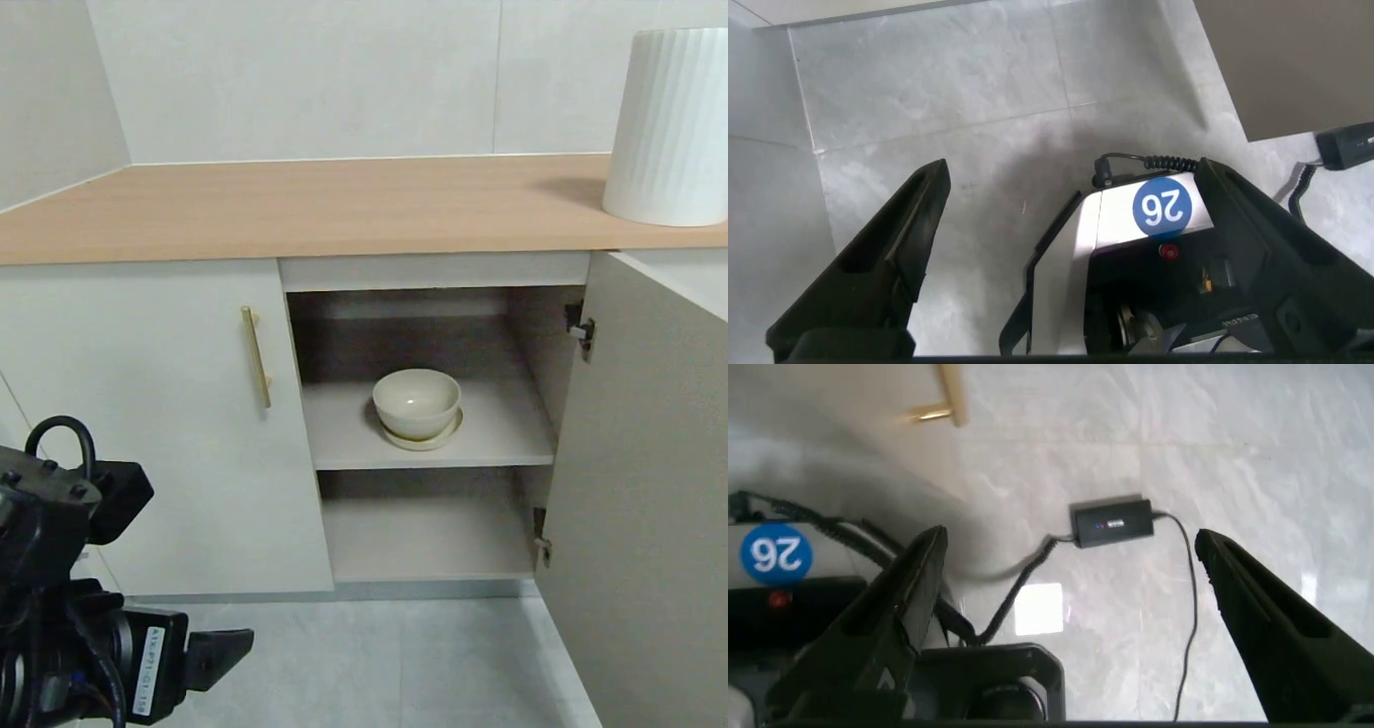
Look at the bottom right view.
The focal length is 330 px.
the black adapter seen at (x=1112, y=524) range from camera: 0.82 m
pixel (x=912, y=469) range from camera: 0.77 m
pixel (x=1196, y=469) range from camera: 0.90 m
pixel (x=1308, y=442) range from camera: 0.96 m
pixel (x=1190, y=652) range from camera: 0.96 m
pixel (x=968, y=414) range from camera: 0.78 m
